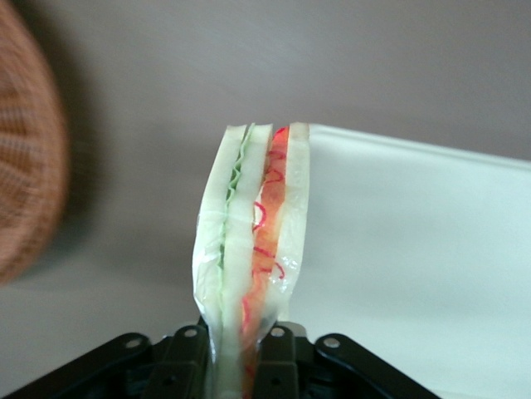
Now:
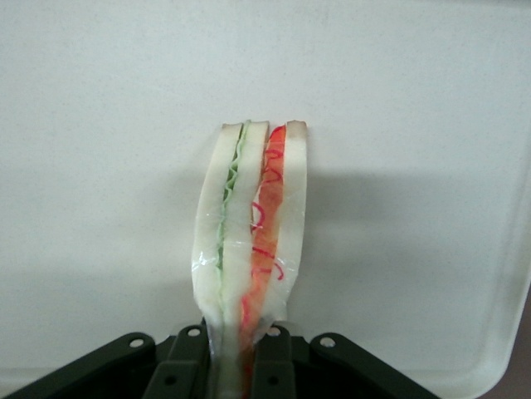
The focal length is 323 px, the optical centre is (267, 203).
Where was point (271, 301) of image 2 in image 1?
moved
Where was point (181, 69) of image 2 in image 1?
[446, 209]
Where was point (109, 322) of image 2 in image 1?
hidden
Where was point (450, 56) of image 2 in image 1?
out of view
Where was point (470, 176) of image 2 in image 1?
out of view
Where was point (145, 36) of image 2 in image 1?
[431, 189]
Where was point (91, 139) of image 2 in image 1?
[376, 241]
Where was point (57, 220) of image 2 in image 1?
[338, 284]
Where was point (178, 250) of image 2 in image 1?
[406, 311]
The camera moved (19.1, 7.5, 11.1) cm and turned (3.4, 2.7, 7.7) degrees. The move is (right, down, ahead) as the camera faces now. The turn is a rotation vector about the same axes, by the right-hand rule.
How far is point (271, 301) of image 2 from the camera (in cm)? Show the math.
In image 1: it moved, so can't triangulate
Depth ≈ 11.8 cm
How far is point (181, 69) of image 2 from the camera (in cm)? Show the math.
In image 1: (446, 209)
Lens distortion: small
With the camera's turn undone = (446, 209) rotated by (-3.4, -2.7, -7.7) degrees = (427, 205)
Disparity in x = 427 - 181 = 246 px
Pixels from centre = 427 - 267 = 160 px
Depth = (focal length · move right - pixels from centre · move ahead) / disparity = (323 · 19.1 - 160 · 11.1) / 246 = (6169.3 - 1776) / 246 = 4393.3 / 246 = 17.9 cm
